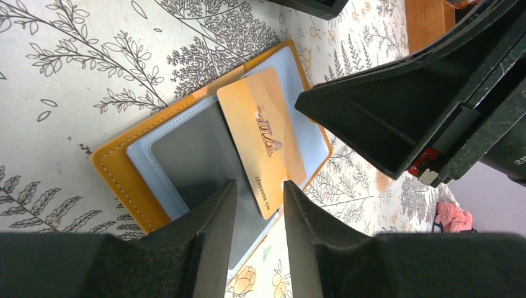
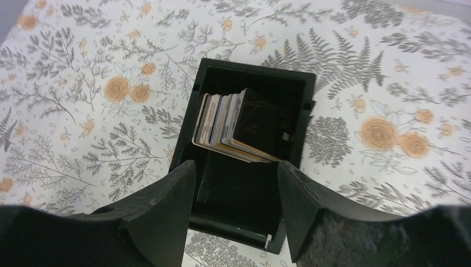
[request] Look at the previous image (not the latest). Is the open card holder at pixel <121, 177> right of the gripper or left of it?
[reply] Easy: left.
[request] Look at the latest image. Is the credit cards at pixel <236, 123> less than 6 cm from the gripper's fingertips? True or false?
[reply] False.
